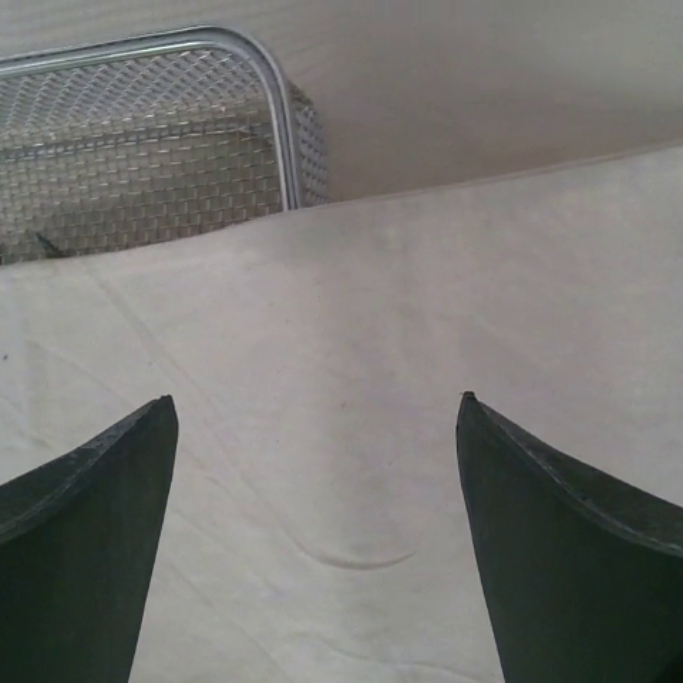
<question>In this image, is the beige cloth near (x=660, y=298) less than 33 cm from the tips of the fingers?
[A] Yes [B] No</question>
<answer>[A]</answer>
